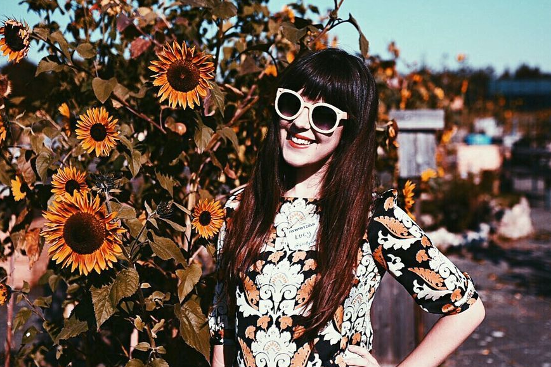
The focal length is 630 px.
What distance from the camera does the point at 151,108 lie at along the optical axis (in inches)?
98.2

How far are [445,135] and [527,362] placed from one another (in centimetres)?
379

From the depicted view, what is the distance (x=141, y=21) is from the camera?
231 cm

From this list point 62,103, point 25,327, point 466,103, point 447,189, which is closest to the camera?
point 62,103

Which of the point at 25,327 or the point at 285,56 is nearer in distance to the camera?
the point at 285,56

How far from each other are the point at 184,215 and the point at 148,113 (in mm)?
527

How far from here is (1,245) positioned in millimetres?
2587

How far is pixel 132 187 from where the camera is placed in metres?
2.67

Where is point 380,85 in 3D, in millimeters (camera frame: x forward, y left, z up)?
(3449, -573, 537)

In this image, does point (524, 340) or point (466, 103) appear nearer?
point (524, 340)

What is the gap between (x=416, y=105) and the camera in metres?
7.57

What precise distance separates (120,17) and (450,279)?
1.38 meters

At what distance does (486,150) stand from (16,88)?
533 inches

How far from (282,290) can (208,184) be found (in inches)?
39.9

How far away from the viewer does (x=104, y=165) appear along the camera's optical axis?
2399mm

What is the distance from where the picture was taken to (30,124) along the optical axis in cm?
229

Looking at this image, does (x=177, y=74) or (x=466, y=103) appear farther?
(x=466, y=103)

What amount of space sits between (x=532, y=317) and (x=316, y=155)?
4.49 meters

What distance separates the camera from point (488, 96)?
3567 centimetres

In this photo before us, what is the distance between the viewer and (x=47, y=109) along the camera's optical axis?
271 centimetres

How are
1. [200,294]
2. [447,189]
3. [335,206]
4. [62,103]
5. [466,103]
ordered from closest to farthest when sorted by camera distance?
[335,206] → [200,294] → [62,103] → [447,189] → [466,103]

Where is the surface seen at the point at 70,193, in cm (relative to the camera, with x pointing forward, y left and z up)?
(170, 54, -3)

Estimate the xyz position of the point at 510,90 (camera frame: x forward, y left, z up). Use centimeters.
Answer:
(5253, -1978, 782)
